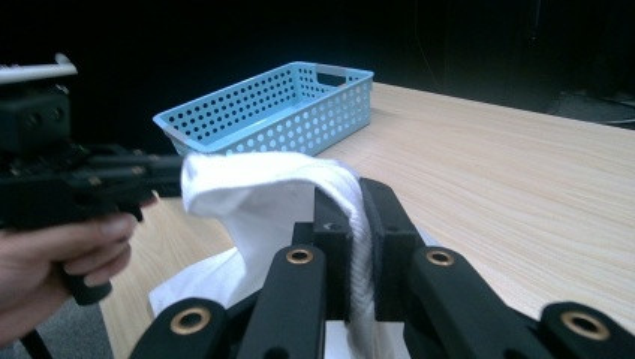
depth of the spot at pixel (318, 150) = 487 mm
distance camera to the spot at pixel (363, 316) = 80 mm
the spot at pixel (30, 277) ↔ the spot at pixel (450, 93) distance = 1792 mm
